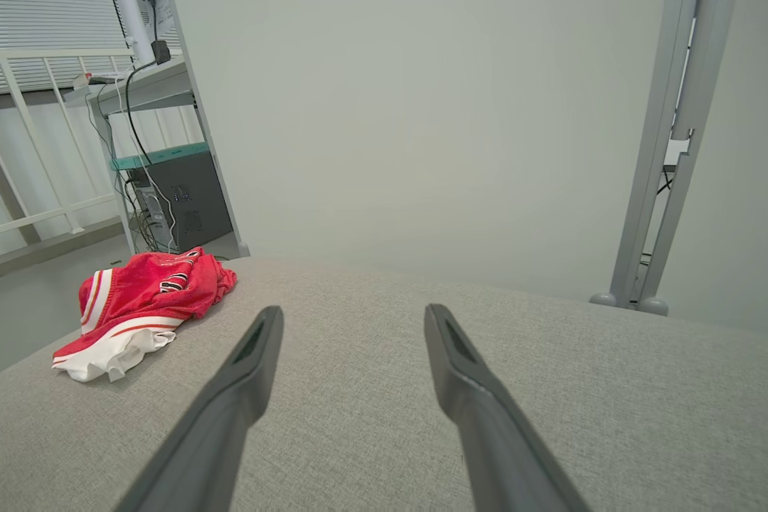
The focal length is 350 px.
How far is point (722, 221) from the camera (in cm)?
45.9
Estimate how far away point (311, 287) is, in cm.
47.4
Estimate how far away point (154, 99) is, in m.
1.020
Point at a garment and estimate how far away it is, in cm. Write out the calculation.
Pixel: (139, 305)
Endpoints: (107, 269), (162, 347)
Size in pixels = sqrt((162 - 107)**2 + (347 - 269)**2) = 95 px
True size ~ 10.6 cm
Distance from the camera = focal length * true size / size in pixels = 350 * 10.6 / 95 = 39.1 cm
